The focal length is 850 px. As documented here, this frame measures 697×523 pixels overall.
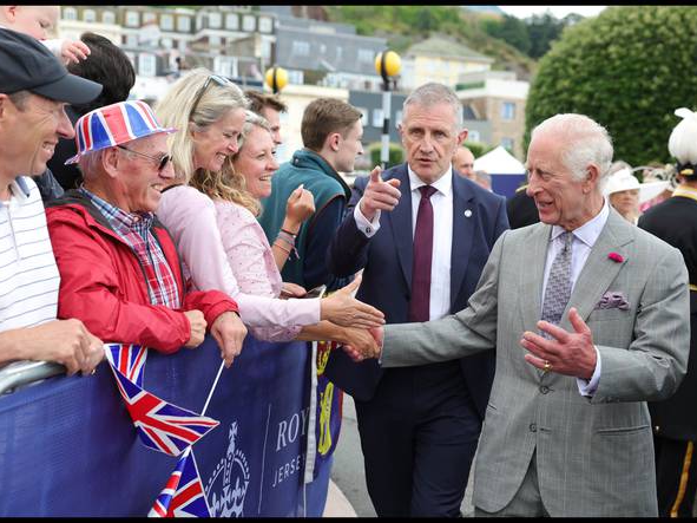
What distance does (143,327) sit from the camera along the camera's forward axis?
2.61 m

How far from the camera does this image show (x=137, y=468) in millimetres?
2637

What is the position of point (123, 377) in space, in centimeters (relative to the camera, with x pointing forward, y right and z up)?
(246, -65, -33)

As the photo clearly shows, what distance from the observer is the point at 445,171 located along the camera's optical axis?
4.25 m

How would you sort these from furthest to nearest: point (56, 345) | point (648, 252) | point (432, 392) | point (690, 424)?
point (690, 424), point (432, 392), point (648, 252), point (56, 345)

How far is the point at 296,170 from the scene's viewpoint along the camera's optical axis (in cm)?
522

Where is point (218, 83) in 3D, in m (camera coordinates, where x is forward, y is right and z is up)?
(3.77, -0.58, 0.79)

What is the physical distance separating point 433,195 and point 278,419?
1.36 meters

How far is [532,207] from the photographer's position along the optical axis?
24.9 feet

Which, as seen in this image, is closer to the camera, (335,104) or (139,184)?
(139,184)

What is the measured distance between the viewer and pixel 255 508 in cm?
349

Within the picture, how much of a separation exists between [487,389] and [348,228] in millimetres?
1037

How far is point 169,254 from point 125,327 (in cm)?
64

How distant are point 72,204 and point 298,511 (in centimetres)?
205

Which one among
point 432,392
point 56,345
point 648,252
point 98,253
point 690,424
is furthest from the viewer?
point 690,424

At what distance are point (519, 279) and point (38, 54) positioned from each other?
1998 millimetres

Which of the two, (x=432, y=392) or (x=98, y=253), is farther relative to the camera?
(x=432, y=392)

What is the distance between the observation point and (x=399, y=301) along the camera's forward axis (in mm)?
4118

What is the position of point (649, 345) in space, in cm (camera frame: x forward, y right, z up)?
(307, 108, -30)

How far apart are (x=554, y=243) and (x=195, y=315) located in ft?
4.94

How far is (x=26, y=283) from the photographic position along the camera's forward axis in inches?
94.4

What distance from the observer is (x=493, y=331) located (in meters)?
3.76

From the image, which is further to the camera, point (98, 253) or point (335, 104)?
point (335, 104)
